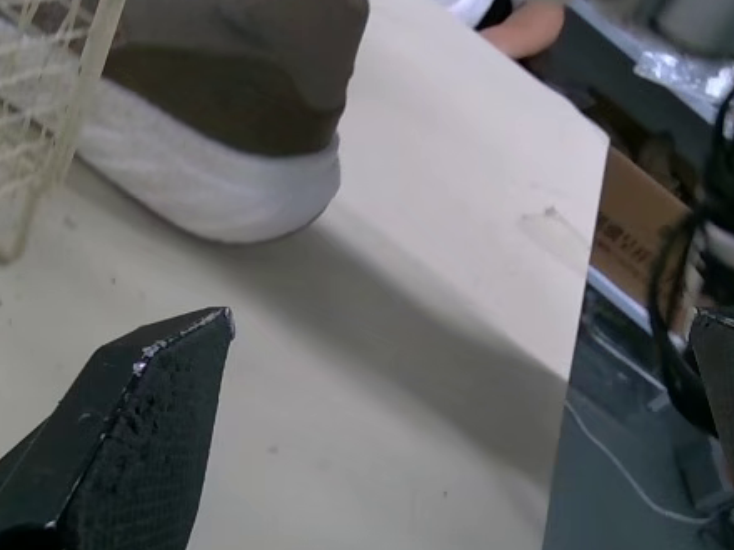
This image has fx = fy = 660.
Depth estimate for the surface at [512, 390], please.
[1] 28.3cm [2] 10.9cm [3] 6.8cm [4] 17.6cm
[1]

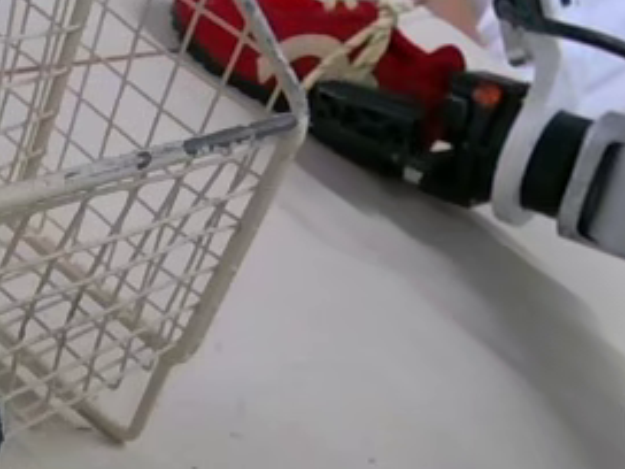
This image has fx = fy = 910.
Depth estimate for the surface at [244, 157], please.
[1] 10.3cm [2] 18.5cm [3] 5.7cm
[2]

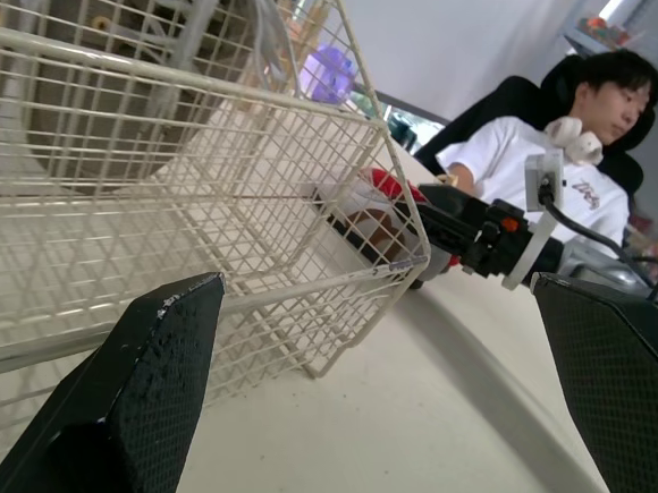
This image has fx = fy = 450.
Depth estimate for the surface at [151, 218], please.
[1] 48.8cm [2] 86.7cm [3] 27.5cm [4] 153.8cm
[3]

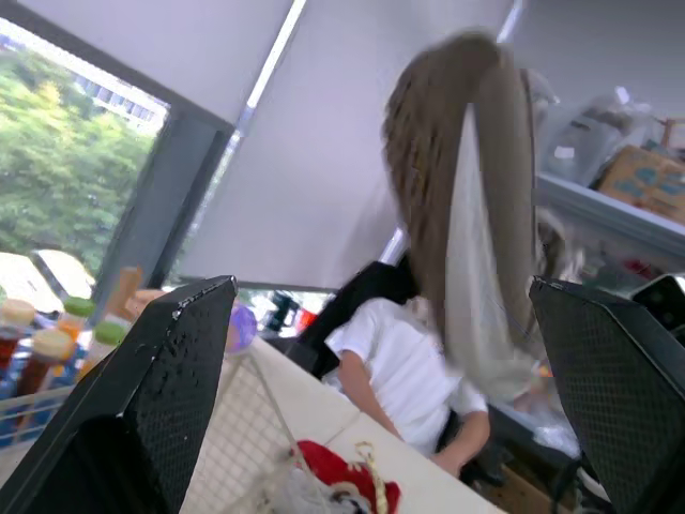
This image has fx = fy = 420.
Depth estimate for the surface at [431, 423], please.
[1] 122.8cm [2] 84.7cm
[1]

